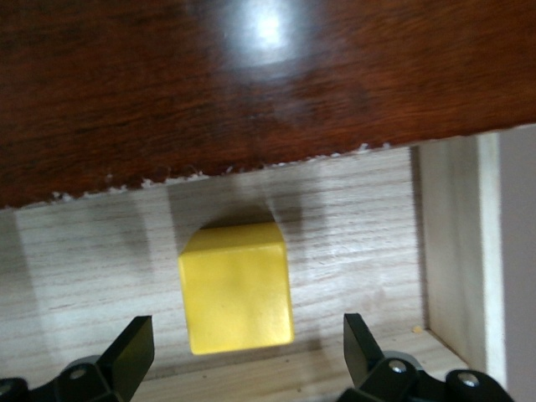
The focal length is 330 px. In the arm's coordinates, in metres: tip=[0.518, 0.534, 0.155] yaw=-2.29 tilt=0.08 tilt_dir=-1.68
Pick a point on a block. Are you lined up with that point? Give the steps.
Block: at (237, 287)
Where the gripper would land: (248, 320)
Error right in the image ≈ -0.005 m
Error up in the image ≈ 0.022 m
Image right, in the arm's axes = (cos(yaw), sin(yaw)) = (cos(-2.29), sin(-2.29)) = (-0.659, -0.752)
Image up, in the arm's axes = (-sin(yaw), cos(yaw)) = (0.752, -0.659)
Move = error right × image right + error up × image up = -0.005 × (-0.659, -0.752) + 0.022 × (0.752, -0.659) = (0.020, -0.011) m
New position = tip + move = (0.518, 0.534) + (0.020, -0.011) = (0.538, 0.523) m
Distance to move = √(0.020² + (-0.011)²) = 0.023 m
Lined up (within 0.02 m)? 0.023 ≥ 0.02, so no
